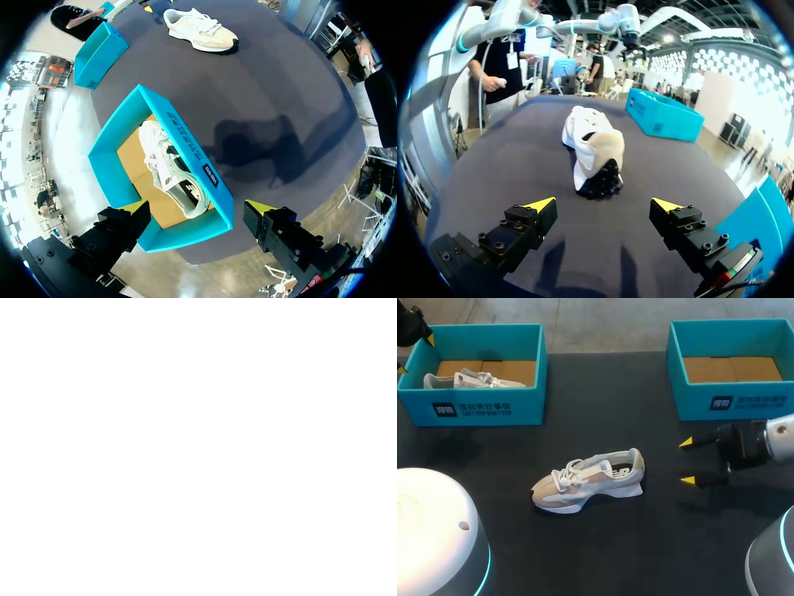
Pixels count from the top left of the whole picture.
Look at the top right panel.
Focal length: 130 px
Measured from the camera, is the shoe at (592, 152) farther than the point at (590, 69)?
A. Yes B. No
B.
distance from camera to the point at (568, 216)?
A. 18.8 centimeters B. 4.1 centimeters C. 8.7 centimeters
A.
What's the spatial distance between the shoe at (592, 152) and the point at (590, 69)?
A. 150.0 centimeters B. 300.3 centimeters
B.
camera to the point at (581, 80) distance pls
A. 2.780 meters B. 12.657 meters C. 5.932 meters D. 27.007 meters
A.
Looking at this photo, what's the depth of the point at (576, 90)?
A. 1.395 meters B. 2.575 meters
B.
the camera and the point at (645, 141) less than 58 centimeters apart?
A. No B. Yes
B.
